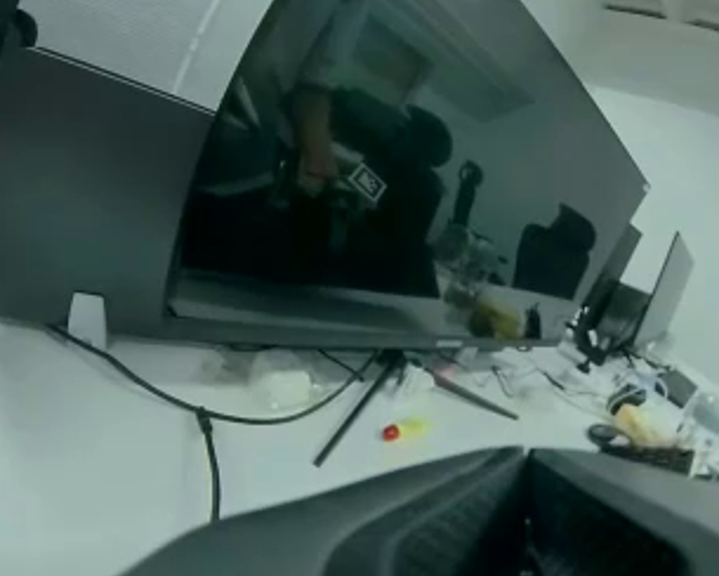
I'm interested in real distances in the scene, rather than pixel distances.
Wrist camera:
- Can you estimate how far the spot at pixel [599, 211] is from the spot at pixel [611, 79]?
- Approximately 3.28 m.
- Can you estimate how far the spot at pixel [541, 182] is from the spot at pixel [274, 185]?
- Approximately 0.29 m.
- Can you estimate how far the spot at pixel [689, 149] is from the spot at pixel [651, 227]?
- Approximately 0.76 m.
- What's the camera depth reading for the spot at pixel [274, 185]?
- Approximately 0.27 m.
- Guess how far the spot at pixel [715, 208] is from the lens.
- Approximately 1.64 m.
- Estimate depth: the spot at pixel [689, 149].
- Approximately 1.82 m.
